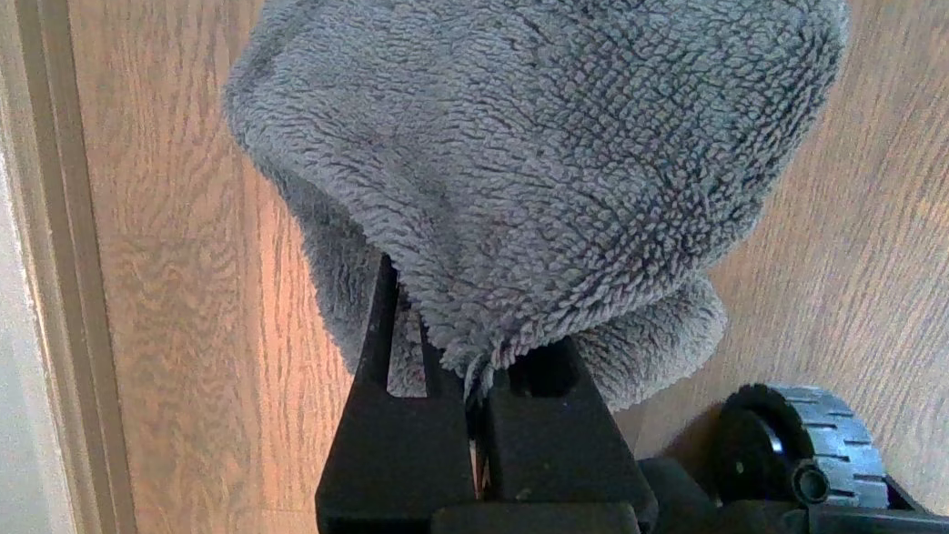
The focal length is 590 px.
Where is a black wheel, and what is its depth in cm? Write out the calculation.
Pixel: (791, 429)
Edge pixels: (713, 442), (876, 448)
Apparent size = sqrt((876 - 713)^2 + (448 - 442)^2) = 163 px
True size: about 13.4 cm
Depth = focal length * true size / apparent size = 590 * 13.4 / 163 = 48.5 cm
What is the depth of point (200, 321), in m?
0.543
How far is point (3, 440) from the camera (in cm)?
46.5
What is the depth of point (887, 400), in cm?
56.7
